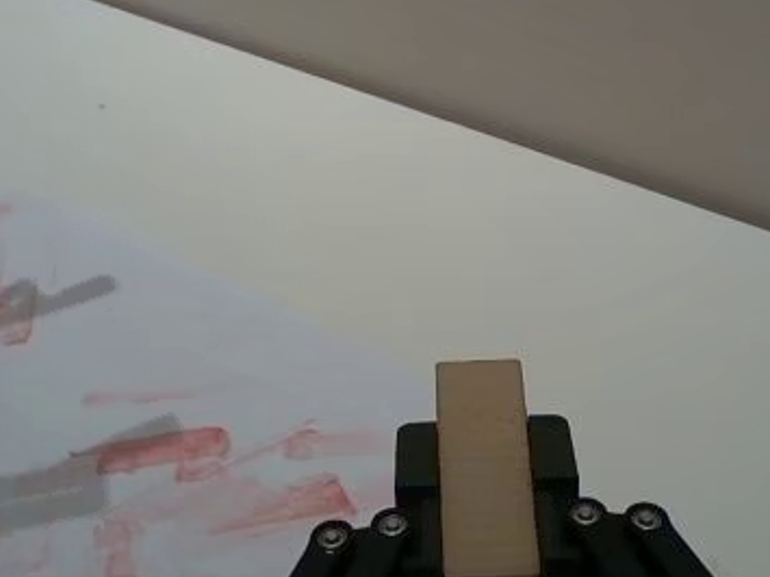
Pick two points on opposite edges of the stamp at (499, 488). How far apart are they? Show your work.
Physical size ≈ 1.6 cm
Opposite edges: (441, 492), (532, 487)
Apparent size = √((532 - 441)² + (492 - 487)²) = 91 px
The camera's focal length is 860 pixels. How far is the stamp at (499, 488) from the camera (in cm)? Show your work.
Distance = focal length × physical size / apparent size = 860 × 1.6 / 91 = 15.1 cm
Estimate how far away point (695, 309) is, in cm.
34.0
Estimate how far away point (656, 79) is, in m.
0.37
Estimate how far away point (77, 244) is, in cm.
36.4
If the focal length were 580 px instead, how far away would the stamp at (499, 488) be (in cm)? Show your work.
Distance = focal length × physical size / apparent size = 580 × 1.6 / 91 = 10.2 cm
